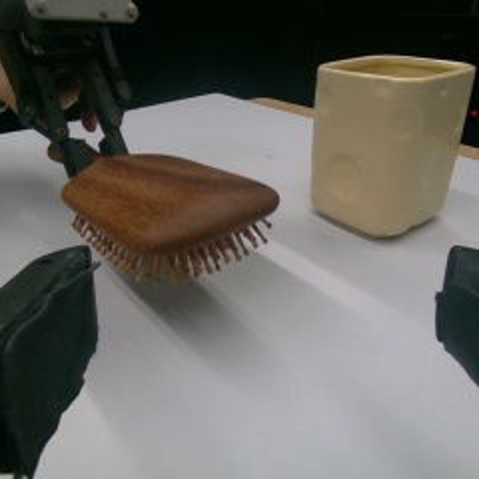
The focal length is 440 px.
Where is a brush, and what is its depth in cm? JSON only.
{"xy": [172, 210], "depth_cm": 20.5}
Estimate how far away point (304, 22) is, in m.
1.443
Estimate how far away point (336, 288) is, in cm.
26.4
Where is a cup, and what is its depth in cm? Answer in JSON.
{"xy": [390, 140], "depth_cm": 26.6}
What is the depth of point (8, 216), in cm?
36.2
